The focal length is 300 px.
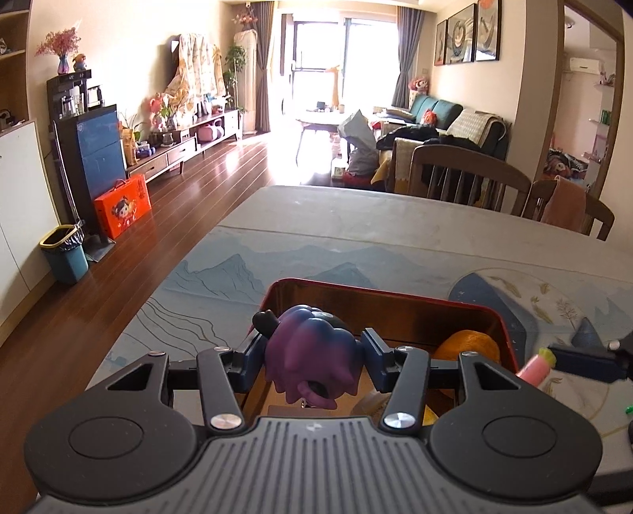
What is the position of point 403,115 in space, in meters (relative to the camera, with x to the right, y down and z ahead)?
(1.162, -1.936, 3.384)

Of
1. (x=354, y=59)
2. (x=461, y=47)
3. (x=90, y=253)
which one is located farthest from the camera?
(x=354, y=59)

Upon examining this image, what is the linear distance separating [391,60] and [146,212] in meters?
4.00

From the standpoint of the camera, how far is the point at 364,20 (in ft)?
10.91

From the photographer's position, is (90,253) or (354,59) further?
(354,59)

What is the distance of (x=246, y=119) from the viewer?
4.09 meters

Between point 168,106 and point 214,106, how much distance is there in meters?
0.91

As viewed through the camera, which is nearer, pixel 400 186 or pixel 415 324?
pixel 415 324

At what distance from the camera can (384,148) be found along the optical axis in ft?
6.99

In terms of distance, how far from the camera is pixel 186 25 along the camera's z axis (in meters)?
2.36

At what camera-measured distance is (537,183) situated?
0.77 metres

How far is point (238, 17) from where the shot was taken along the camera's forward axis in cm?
314.7

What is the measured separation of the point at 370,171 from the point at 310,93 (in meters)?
2.82

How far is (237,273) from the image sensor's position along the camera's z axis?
327 millimetres

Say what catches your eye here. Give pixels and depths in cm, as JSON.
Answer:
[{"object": "blue mountain-print mat", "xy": [237, 273], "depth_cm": 32.8}, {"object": "red box", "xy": [388, 295], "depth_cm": 21.4}]

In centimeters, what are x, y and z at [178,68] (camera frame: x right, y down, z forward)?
(-144.9, -209.2, 241.5)

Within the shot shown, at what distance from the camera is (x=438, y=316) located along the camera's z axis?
214 mm

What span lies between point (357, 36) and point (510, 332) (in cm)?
482.0
